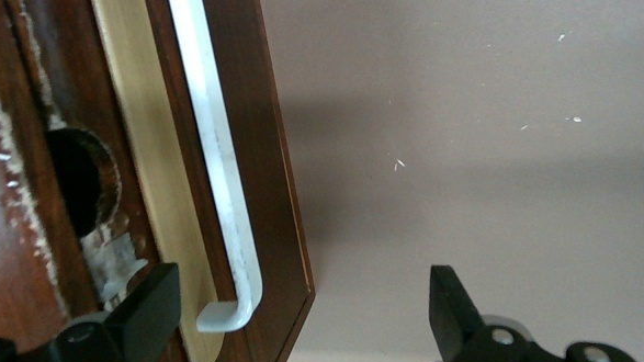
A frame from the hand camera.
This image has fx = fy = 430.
Relative to the gripper, where exactly is the white handle: left/right, above/below, ahead/behind (cm)? A rough figure will do. Answer in a sentence. I can touch the white handle with my fingertips by moving 4 cm left, 2 cm down and 2 cm forward.
